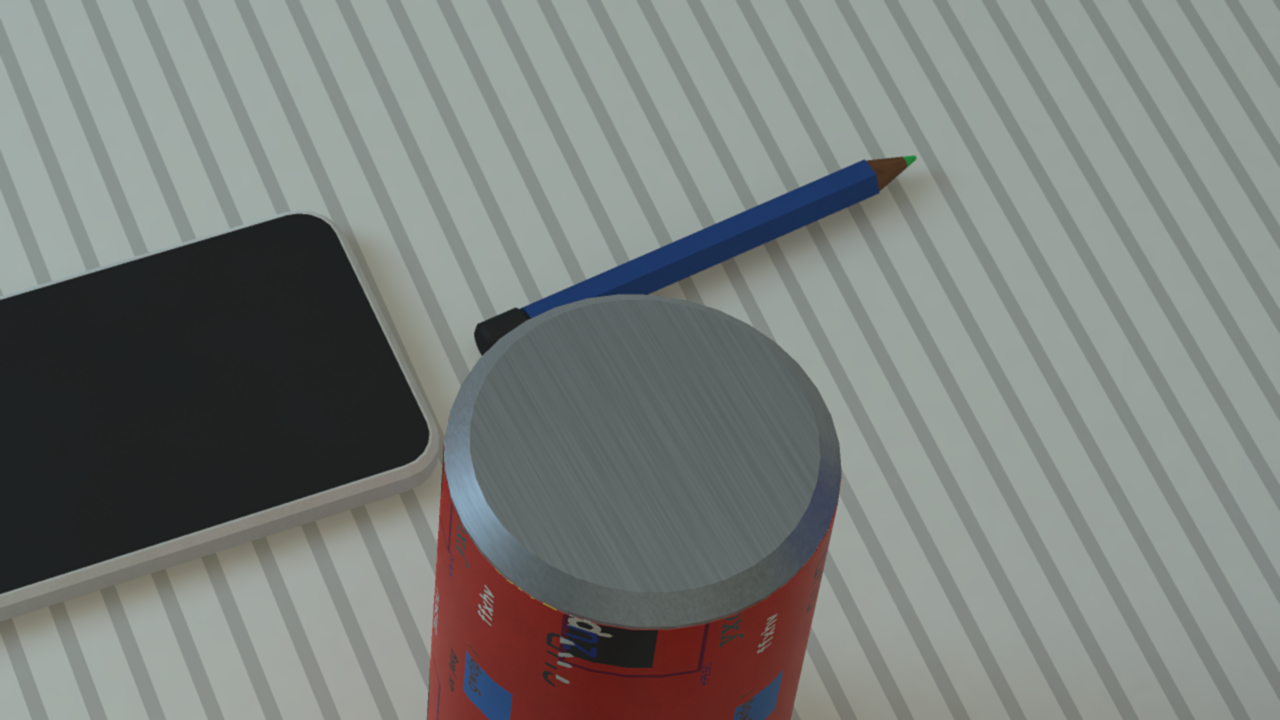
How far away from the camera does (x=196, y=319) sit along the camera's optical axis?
0.775 metres

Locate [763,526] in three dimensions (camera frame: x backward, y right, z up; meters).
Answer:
(-0.621, 0.020, -0.027)

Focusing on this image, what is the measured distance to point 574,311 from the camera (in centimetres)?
64.3

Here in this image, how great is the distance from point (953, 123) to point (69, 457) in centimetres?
20.9

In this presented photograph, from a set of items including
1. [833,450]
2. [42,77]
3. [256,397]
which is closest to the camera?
[833,450]

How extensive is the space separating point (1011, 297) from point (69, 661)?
0.697 feet

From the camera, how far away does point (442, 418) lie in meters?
0.775

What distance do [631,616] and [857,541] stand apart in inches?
6.30

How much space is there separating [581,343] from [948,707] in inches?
5.74

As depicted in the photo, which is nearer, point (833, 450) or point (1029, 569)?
point (833, 450)

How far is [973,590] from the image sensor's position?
29.97 inches

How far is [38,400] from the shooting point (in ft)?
2.494

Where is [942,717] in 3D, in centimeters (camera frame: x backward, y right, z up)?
(-74.4, 5.9, -7.0)

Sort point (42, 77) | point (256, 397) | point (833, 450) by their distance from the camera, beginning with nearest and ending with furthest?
point (833, 450) < point (256, 397) < point (42, 77)

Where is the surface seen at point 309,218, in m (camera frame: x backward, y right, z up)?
(-0.791, -0.069, 0.029)

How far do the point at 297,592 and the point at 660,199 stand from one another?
0.407ft

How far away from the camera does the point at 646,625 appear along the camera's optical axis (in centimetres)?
61.3

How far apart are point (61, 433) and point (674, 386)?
0.561 ft

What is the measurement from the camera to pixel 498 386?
63.3 centimetres

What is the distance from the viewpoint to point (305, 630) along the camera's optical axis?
744mm

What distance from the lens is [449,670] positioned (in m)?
0.662

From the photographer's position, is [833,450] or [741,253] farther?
[741,253]
